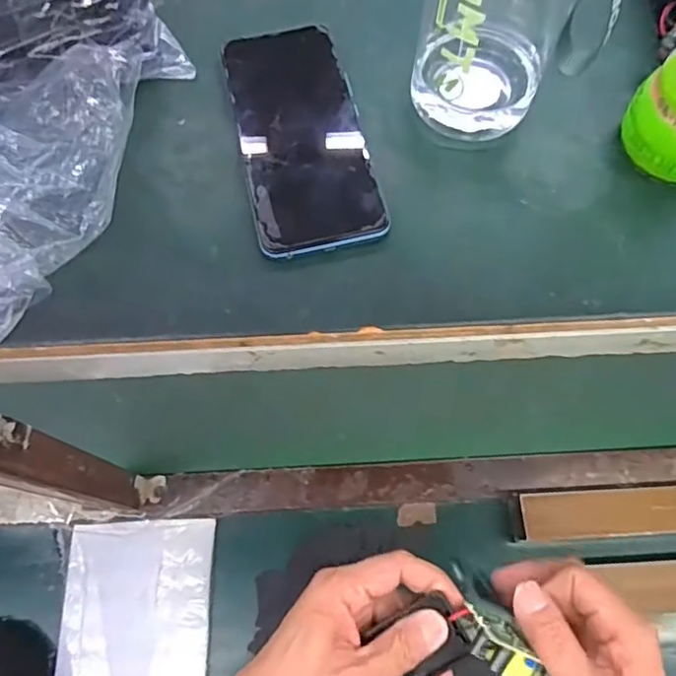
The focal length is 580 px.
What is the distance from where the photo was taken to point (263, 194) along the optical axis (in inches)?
13.04

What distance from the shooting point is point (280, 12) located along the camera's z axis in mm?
386

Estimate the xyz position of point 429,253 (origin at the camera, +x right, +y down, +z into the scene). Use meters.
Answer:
(0.051, -0.048, 0.328)

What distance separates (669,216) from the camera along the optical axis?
1.112ft

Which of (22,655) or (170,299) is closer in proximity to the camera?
(170,299)

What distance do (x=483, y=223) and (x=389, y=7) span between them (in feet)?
0.584

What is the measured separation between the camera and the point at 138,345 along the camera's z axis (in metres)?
0.312

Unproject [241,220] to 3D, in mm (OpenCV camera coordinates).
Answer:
(-56, -68, 337)

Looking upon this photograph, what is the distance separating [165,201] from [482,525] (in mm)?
566

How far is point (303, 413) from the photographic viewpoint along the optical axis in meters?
0.871

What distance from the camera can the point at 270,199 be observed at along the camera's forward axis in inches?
13.02

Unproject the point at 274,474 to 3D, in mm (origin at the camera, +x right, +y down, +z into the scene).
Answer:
(-79, 170, 722)

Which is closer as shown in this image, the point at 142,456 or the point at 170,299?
the point at 170,299

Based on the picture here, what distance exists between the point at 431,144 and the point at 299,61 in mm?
99

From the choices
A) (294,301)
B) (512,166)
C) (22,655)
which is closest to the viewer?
(294,301)

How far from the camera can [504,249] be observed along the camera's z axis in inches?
12.96

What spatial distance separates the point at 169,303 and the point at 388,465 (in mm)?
472

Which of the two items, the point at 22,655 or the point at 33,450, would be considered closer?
the point at 33,450

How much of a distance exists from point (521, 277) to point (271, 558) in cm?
52.0

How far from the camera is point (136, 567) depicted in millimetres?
682

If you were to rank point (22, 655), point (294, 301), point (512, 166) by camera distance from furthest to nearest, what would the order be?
point (22, 655), point (512, 166), point (294, 301)

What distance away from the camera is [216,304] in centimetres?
32.1

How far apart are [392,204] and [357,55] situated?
11.2 cm
